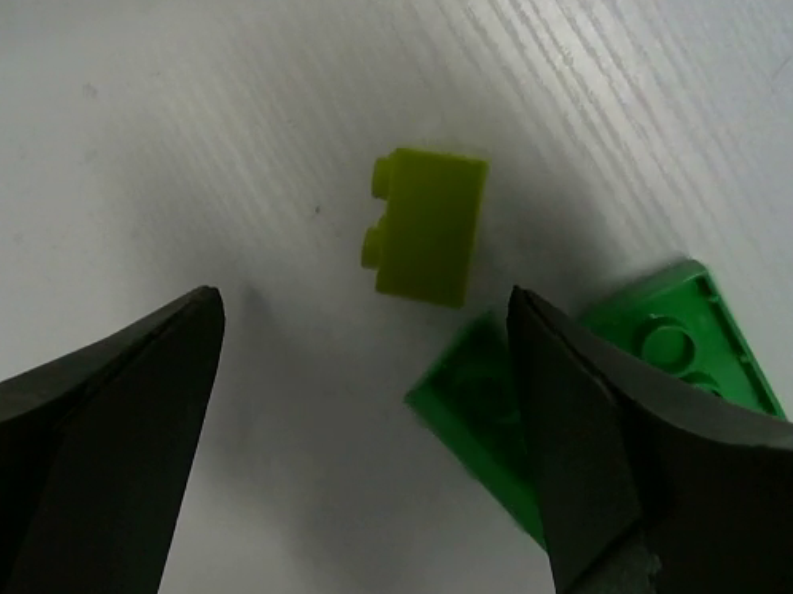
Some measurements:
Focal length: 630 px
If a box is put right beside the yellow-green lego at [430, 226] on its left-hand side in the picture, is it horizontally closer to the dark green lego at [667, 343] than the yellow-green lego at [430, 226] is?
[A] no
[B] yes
A
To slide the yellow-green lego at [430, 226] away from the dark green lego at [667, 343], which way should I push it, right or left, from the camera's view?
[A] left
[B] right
A
